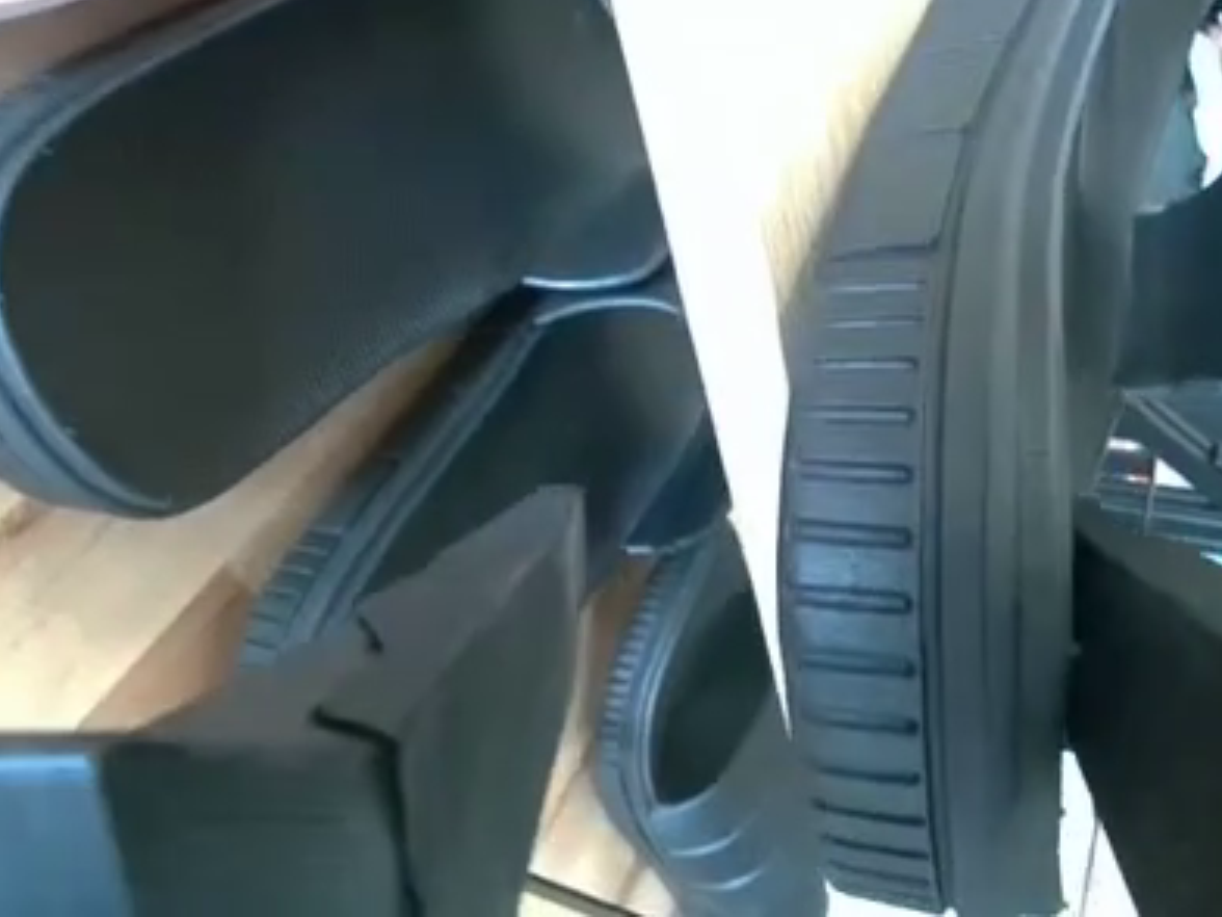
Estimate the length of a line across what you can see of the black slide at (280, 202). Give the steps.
Real size: about 8.1 cm
Opposite edges: (187, 14), (369, 379)
Apparent size = sqrt((369 - 187)^2 + (379 - 14)^2) = 408 px
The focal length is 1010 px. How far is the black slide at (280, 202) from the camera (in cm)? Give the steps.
Distance from the camera = focal length * real size / apparent size = 1010 * 8.1 / 408 = 20.1 cm
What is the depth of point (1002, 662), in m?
0.09
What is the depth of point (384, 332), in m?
0.23
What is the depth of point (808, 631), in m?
0.10
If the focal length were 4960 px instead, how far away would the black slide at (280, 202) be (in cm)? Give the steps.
Distance from the camera = focal length * real size / apparent size = 4960 * 8.1 / 408 = 98.5 cm
